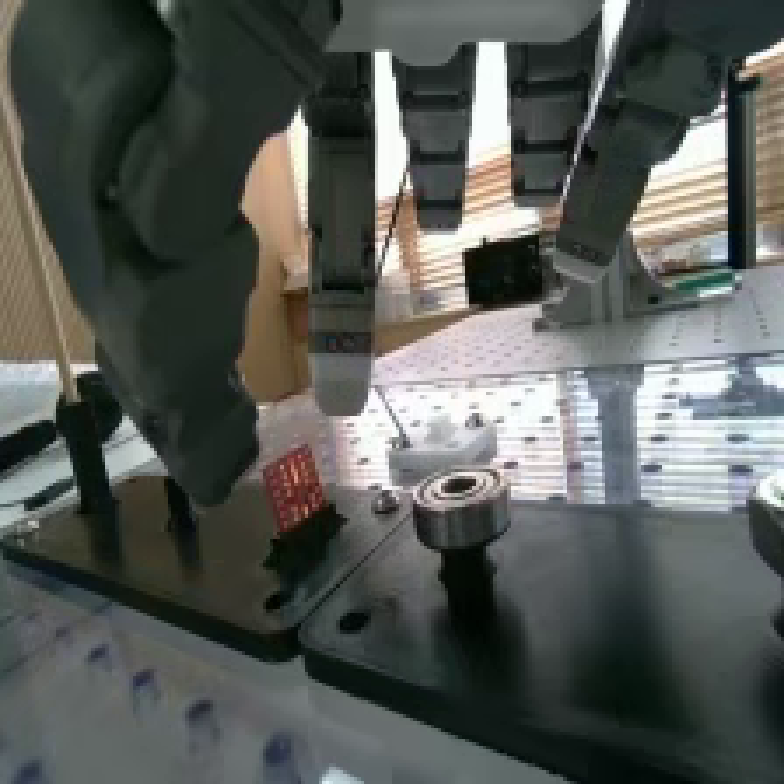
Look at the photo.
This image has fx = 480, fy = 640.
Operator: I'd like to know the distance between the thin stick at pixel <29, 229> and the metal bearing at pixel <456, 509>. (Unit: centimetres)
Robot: About 22.5 cm.
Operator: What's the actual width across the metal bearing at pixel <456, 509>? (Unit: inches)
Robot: About 0.9 in across.
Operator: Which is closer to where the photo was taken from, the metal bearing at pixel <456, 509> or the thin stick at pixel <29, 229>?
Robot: The metal bearing is the nearer one.
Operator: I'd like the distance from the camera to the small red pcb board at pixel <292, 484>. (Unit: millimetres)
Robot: 152 mm from the camera.
